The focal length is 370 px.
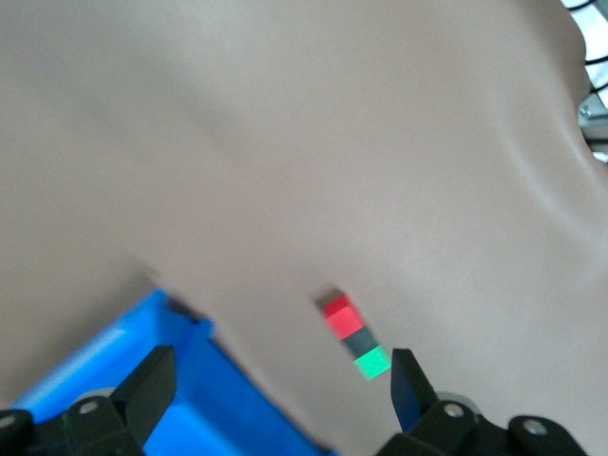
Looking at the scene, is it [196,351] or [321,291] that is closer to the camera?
[196,351]

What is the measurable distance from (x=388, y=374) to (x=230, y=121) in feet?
1.200

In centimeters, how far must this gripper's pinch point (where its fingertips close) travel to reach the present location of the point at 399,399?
5.3

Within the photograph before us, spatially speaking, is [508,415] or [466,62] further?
[508,415]

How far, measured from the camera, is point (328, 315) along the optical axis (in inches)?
17.14

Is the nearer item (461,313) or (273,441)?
(273,441)

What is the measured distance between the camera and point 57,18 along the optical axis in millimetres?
373

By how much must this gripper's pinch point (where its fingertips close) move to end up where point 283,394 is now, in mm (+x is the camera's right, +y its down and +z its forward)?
(-20, 148, 311)

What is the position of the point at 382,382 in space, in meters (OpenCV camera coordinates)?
(0.098, 0.195, 0.475)

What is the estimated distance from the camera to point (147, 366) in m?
0.131

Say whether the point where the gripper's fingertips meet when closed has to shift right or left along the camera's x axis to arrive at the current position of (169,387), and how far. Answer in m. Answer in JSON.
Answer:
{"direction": "left", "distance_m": 0.045}

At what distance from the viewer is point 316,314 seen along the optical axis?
1.489 feet

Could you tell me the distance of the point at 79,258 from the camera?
431 millimetres

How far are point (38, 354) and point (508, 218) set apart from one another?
0.602 m

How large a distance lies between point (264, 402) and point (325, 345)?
0.335 feet

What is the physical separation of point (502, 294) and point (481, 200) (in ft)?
0.405

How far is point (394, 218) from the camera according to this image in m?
0.432

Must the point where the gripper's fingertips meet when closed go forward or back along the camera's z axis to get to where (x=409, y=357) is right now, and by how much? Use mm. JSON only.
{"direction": "back", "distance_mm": 25}

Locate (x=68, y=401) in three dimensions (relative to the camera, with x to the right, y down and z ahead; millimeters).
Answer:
(-304, 217, 466)

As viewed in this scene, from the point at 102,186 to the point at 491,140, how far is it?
1.445ft

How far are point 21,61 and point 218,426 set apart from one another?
0.417 meters

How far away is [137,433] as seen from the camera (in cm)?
12.0

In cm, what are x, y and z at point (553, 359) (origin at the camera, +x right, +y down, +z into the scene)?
(31.7, 16.4, 47.0)

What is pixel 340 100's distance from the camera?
39.8cm

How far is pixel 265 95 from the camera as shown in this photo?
1.296 ft
